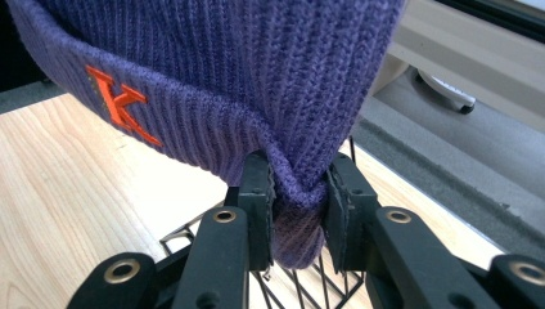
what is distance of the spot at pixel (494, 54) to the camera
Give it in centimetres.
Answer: Looks like 102.7 cm.
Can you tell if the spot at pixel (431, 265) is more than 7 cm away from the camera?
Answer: no
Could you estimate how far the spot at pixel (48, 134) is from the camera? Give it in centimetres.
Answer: It's about 42.0 cm away.
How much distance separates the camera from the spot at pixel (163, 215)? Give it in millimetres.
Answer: I'd estimate 358 mm.
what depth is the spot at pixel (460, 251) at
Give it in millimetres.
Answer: 378 mm from the camera.
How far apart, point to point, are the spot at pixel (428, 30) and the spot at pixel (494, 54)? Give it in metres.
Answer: It's about 0.254 m.
